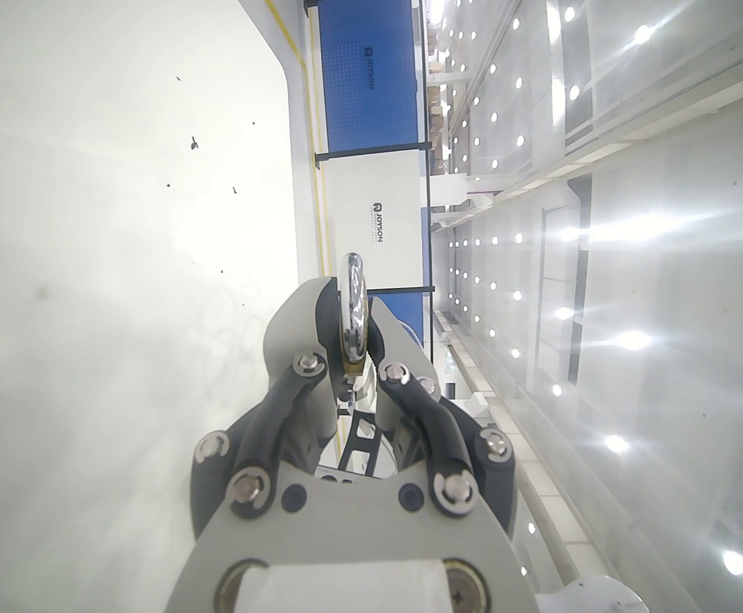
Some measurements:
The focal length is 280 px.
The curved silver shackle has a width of 1.1 cm.
